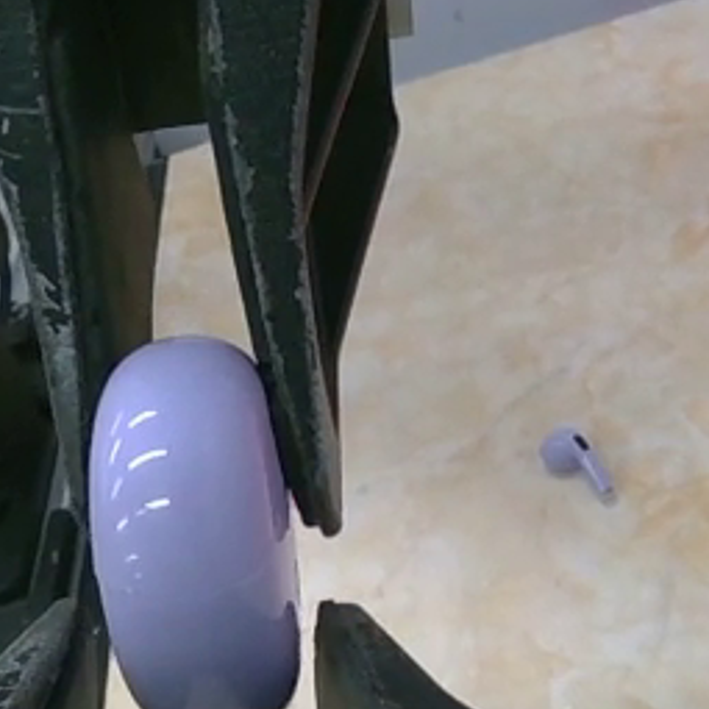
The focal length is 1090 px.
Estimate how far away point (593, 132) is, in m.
0.536
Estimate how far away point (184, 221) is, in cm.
60.8
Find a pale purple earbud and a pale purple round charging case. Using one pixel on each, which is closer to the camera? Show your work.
Pale purple earbud: pixel (565, 451), depth ≈ 39.0 cm
Pale purple round charging case: pixel (190, 510), depth ≈ 11.4 cm
Depths: 11.4 < 39.0
Closer to the camera: pale purple round charging case
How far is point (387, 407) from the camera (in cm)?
45.0
